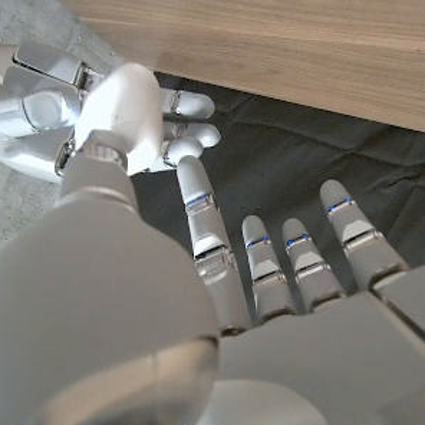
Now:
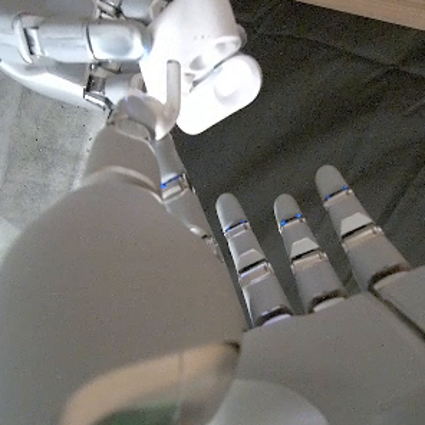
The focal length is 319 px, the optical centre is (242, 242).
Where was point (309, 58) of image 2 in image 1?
[278, 142]
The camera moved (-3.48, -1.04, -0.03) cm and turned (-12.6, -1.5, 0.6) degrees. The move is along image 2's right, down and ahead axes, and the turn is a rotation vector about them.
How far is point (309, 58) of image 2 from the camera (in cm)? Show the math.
In image 1: (278, 142)
Lens distortion: small, but non-square pixels can throw off triangulation
Depth ~ 56.4 cm
